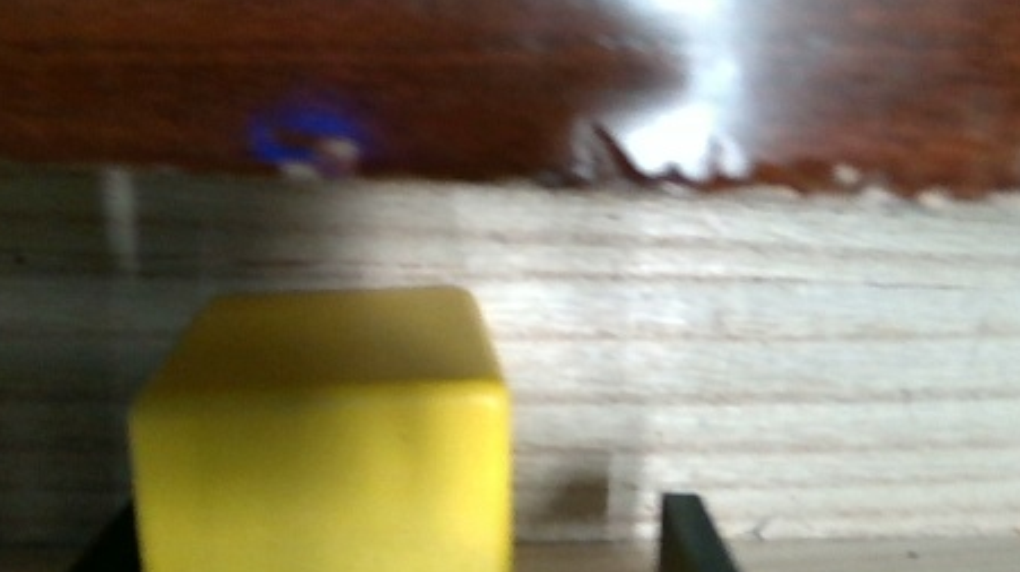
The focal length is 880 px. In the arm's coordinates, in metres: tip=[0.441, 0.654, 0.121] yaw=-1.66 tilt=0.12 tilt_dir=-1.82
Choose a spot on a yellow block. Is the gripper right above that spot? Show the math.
Yellow block: pixel (324, 446)
Going straight down, the gripper lands at: (429, 520)
Error right in the picture ≈ -0.015 m
Error up in the picture ≈ 0.039 m
Picture right, in the arm's axes = (cos(yaw), sin(yaw)) = (cos(-1.66), sin(-1.66)) = (-0.089, -0.996)
Picture up, in the arm's axes = (-sin(yaw), cos(yaw)) = (0.996, -0.089)
Move = error right × picture right + error up × picture up = -0.015 × (-0.089, -0.996) + 0.039 × (0.996, -0.089) = (0.040, 0.011) m
New position = tip + move = (0.441, 0.654) + (0.040, 0.011) = (0.481, 0.665) m
Distance to move = √(0.040² + 0.011²) = 0.041 m
Lined up (within 0.02 m)? 0.041 ≥ 0.02, so no
